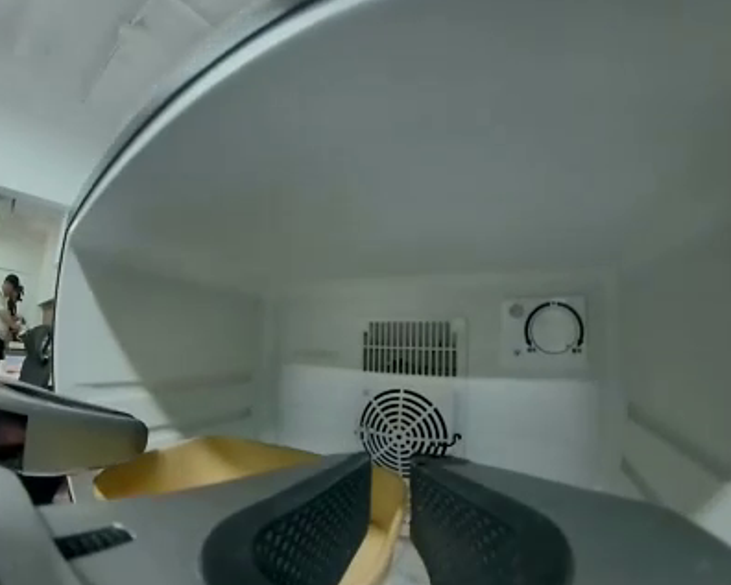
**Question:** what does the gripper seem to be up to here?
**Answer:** wiping or cleaning inside a fridge with a yellow cloth-like item, or placing it there

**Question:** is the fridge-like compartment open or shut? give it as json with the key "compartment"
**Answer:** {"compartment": "open"}

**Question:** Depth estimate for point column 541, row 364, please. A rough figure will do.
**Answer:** About 18 cm.

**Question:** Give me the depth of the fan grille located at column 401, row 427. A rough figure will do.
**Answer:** About 22 cm.

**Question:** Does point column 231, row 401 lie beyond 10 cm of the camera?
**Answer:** Yes.

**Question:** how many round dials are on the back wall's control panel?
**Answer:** just one

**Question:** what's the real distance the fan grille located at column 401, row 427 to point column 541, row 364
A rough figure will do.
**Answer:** About 12 cm.

